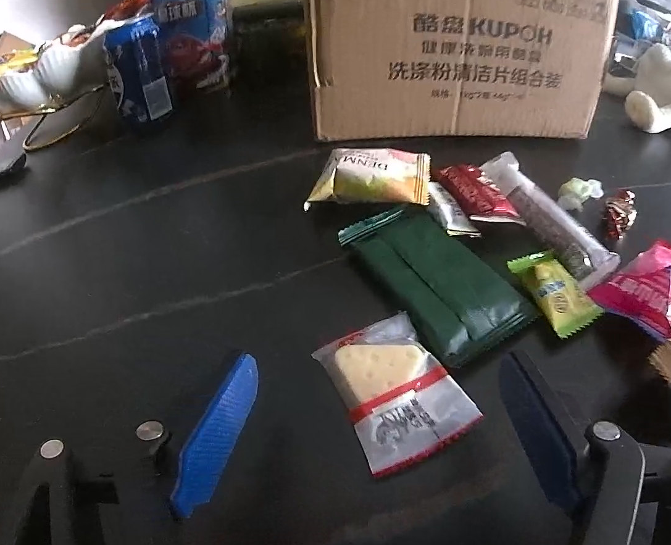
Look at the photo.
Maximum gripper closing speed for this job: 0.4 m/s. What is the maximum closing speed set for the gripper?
0.4 m/s
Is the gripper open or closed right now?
It is open.
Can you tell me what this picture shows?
A robot gripper is over a dark table scattered with wrapped snacks, with a cardboard box, a blue can and a white dish behind them.
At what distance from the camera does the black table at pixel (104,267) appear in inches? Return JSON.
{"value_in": 7.9}
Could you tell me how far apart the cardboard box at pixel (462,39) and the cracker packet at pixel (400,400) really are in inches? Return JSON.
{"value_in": 8.7}
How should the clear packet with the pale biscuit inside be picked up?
Grip it gently by the wrapper so the biscuit inside doesn't break.
